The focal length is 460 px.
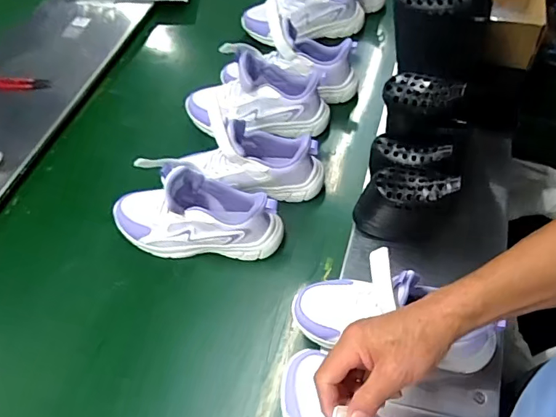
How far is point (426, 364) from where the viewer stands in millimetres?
367

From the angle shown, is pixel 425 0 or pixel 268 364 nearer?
pixel 268 364

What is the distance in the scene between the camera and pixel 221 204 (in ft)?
2.442

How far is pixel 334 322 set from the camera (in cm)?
56.8

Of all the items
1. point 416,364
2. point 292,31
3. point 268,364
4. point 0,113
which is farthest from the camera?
point 0,113

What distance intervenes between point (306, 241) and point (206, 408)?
0.898 ft

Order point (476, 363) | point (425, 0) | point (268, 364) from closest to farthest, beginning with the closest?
point (476, 363) → point (268, 364) → point (425, 0)

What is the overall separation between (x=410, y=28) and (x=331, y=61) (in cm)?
15.4

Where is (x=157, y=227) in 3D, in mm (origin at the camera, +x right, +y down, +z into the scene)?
(-175, 30, 726)

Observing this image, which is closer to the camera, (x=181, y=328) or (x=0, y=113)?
(x=181, y=328)

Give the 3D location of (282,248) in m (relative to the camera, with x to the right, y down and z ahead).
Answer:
(0.010, 0.063, 0.722)

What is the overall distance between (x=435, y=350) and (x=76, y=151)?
76.9cm

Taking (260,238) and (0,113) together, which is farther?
(0,113)

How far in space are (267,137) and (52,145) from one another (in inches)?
16.42

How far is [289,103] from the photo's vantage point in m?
0.809

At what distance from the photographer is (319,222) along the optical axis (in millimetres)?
747

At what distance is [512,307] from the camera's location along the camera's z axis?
1.196ft

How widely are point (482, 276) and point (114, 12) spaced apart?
1032 millimetres

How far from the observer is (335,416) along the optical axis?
0.386m

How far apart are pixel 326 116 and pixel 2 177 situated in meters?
0.562

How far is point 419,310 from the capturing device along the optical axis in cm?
38.4

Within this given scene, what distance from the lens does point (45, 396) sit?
2.111 ft

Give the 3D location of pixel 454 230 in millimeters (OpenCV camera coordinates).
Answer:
(267, 33, 661)
